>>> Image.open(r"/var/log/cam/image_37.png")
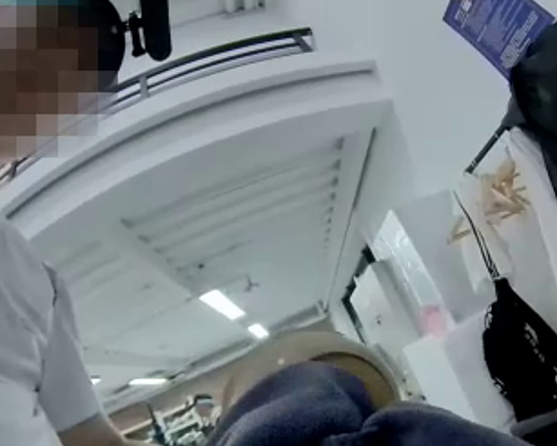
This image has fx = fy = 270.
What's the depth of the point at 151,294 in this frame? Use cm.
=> 286 centimetres.
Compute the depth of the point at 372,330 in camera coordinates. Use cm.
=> 184 centimetres.
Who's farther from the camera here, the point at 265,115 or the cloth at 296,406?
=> The point at 265,115.
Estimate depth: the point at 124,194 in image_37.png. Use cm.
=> 158 centimetres.
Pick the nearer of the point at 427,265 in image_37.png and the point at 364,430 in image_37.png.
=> The point at 364,430 in image_37.png.
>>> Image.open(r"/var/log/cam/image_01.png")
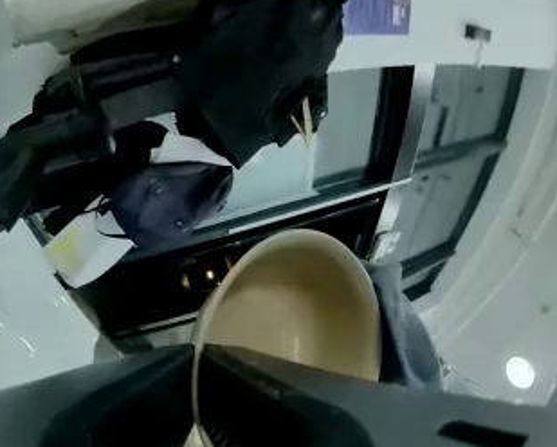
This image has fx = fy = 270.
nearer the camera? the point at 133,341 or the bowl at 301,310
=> The bowl at 301,310.
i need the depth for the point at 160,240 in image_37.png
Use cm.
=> 234 centimetres.
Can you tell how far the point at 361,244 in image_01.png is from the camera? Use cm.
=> 256 centimetres.
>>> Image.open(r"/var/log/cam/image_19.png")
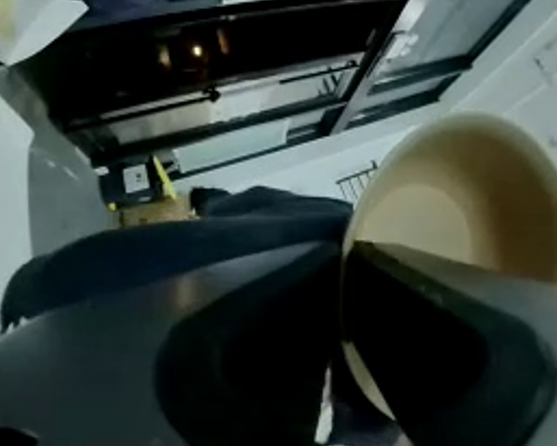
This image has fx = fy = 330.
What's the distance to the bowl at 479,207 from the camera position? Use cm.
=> 13 centimetres.
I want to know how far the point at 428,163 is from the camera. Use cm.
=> 12 centimetres.
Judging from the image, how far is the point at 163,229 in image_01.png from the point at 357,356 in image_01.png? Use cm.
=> 63 centimetres.
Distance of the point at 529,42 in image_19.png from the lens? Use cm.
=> 246 centimetres.
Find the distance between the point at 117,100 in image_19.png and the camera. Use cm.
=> 209 centimetres.
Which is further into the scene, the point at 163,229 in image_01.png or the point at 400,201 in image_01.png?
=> The point at 400,201 in image_01.png.
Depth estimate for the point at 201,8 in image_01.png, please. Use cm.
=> 45 centimetres.
